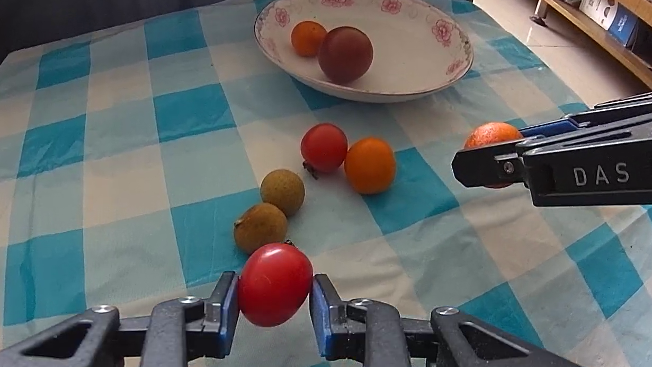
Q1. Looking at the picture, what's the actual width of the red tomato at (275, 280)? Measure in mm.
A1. about 26 mm

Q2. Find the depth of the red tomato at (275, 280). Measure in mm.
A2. about 139 mm

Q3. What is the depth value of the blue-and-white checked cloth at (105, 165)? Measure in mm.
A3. about 252 mm

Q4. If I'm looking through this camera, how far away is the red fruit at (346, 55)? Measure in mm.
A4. about 270 mm

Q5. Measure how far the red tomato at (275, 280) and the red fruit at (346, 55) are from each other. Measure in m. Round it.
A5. about 0.19 m

